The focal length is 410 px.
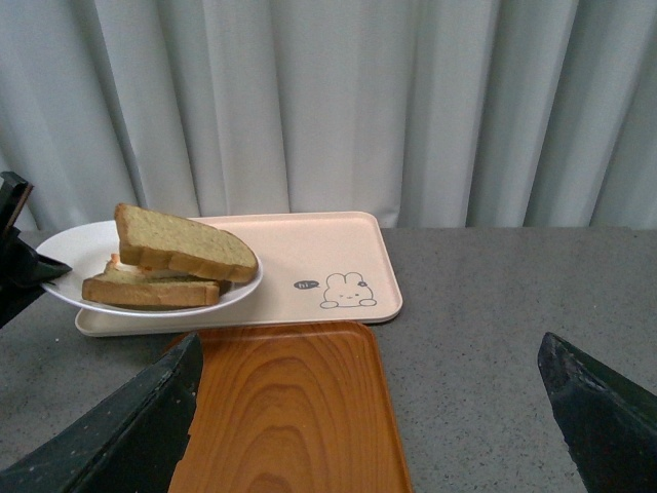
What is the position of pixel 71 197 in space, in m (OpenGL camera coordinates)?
(-0.407, 0.084, -0.640)

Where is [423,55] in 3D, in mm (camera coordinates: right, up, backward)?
(130, 269, -560)

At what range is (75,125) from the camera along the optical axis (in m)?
0.575

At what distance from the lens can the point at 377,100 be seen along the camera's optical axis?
0.576 metres

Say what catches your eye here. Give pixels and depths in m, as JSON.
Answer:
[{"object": "plate", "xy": [78, 252], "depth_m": 0.434}, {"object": "pale curtain", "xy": [329, 103], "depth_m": 0.578}, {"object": "cream tray", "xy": [308, 256], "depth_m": 0.589}]

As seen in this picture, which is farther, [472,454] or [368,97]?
[368,97]

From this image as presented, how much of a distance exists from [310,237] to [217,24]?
0.312 metres

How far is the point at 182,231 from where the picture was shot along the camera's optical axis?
0.428 metres

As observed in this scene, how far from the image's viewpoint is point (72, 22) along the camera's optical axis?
1.689 ft

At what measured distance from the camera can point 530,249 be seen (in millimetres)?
604

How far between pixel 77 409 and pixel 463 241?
1.739 feet

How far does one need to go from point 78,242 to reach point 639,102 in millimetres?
760

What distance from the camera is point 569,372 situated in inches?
3.46

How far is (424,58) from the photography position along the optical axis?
56.0 centimetres

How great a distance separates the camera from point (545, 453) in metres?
0.331

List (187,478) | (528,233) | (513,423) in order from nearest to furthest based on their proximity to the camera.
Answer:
(187,478) < (513,423) < (528,233)

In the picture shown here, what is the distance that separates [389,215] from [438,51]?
0.825ft

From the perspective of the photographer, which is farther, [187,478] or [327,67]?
[327,67]
